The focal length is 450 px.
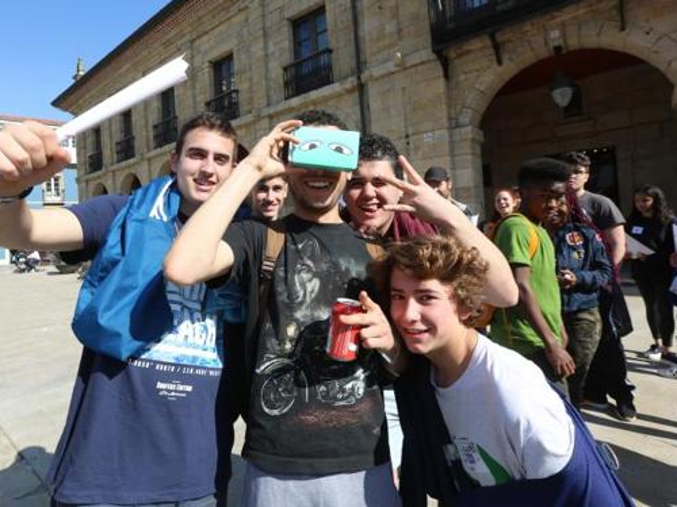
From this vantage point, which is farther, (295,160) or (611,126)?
(611,126)

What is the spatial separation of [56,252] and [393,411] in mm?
1440

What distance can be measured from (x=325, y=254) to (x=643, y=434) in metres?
3.15

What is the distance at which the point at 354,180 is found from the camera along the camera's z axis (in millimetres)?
1789

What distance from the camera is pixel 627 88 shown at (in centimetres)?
1063

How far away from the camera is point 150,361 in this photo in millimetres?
1311

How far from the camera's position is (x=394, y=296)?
4.36 feet

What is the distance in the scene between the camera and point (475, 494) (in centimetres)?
136

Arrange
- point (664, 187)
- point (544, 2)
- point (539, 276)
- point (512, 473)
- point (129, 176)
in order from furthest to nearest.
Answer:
point (129, 176) > point (664, 187) > point (544, 2) > point (539, 276) > point (512, 473)

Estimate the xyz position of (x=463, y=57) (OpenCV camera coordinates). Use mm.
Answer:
(2513, -3960, 9261)

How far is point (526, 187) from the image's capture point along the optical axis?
2.71m

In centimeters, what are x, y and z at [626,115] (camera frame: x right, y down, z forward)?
(657, -316, 1070)

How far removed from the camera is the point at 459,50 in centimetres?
922

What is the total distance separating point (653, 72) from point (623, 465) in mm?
10435

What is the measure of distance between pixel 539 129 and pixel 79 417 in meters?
12.5

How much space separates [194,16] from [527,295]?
50.9ft

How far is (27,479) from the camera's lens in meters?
2.87

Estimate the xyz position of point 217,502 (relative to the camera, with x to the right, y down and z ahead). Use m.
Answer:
(-0.39, 0.81, 1.44)

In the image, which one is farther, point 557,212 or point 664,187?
point 664,187

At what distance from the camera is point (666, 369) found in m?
4.46

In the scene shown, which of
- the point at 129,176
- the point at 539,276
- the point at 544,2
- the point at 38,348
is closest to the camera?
the point at 539,276

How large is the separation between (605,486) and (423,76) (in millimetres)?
9556

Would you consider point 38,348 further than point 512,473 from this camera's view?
Yes
